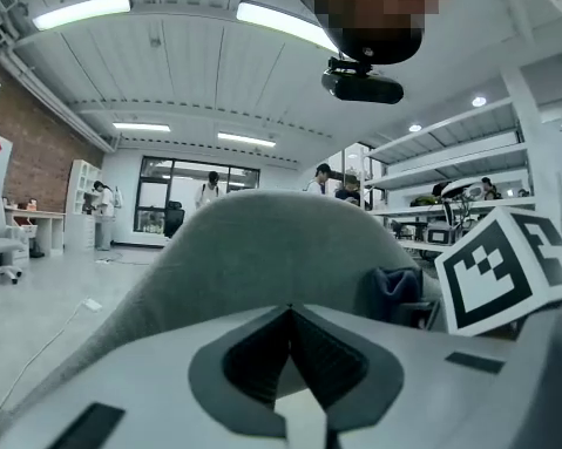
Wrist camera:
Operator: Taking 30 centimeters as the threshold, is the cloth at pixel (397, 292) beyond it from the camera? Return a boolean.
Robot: False
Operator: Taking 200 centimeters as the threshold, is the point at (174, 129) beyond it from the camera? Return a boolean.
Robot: True
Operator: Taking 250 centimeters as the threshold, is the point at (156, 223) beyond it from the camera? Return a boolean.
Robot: True
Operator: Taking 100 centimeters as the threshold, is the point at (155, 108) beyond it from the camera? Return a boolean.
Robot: True
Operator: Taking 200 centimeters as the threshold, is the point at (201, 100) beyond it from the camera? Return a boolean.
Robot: True
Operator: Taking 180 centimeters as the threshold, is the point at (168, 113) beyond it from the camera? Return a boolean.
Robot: True
